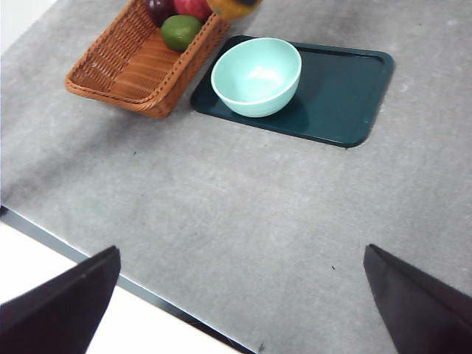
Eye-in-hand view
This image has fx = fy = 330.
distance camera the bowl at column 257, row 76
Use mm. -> 492 millimeters
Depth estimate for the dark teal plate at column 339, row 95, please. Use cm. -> 45.3 centimeters
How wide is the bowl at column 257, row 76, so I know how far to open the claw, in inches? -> 4.7 inches
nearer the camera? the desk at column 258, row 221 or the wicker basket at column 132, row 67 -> the desk
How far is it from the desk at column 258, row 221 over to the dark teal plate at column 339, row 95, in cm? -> 20.8 centimeters
